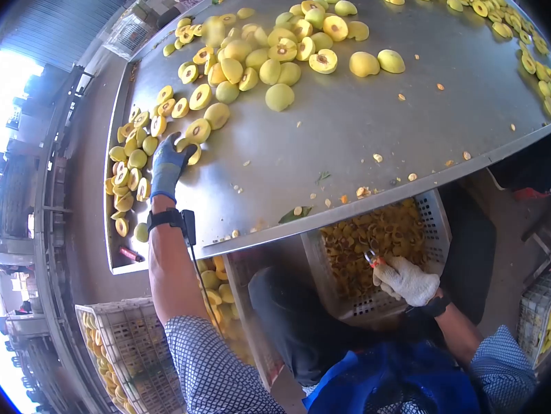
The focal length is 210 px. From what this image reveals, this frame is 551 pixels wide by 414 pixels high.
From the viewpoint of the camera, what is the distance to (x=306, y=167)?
382mm

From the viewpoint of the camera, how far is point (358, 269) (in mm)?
617

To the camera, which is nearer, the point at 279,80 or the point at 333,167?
the point at 333,167

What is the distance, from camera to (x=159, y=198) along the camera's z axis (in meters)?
0.321

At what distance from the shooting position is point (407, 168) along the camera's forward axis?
31.5 centimetres

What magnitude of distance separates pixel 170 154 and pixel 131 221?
1.232ft

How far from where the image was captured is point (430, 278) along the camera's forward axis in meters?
0.295

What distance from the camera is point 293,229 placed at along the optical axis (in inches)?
12.92

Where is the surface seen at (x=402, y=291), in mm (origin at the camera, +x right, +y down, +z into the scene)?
(239, 157, 321)

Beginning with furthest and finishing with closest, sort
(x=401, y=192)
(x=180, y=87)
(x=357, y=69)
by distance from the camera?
1. (x=180, y=87)
2. (x=357, y=69)
3. (x=401, y=192)

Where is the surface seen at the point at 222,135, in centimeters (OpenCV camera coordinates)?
(-12.5, -16.9, 46.8)

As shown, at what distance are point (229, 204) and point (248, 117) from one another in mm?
201

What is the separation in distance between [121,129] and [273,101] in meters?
0.605

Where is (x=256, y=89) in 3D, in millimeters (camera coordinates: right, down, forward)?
(-44, -281, 449)

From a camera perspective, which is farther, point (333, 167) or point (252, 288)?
point (252, 288)

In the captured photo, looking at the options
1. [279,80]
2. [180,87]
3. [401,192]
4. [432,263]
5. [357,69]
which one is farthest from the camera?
[180,87]

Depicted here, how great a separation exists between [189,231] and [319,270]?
32.1 centimetres

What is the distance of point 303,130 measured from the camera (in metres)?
0.391

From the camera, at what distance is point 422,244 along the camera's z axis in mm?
541

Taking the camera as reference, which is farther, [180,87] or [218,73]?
[180,87]

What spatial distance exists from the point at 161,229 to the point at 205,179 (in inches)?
7.76

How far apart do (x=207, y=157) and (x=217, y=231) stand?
179 mm

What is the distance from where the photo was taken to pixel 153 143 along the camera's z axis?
0.552 metres
